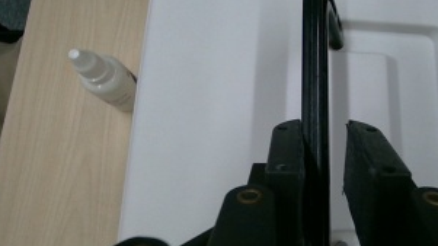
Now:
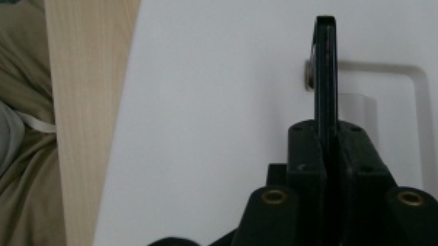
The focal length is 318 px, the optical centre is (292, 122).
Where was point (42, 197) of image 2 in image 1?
out of view
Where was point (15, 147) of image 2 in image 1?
out of view
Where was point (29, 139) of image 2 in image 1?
out of view
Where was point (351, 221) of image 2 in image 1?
on the gripper
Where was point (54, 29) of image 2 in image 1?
[9, 141]
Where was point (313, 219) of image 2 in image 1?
on the gripper
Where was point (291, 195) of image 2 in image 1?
on the gripper
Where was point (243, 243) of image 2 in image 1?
on the gripper
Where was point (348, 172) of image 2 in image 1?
on the gripper
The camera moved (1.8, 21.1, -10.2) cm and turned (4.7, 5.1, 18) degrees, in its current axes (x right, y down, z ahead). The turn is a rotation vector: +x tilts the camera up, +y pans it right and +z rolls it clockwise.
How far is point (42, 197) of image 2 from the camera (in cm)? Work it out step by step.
In image 1: out of view, so can't triangulate
Depth ≈ 35.3 cm
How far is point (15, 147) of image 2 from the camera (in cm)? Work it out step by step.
In image 1: out of view, so can't triangulate
Depth ≈ 37.4 cm
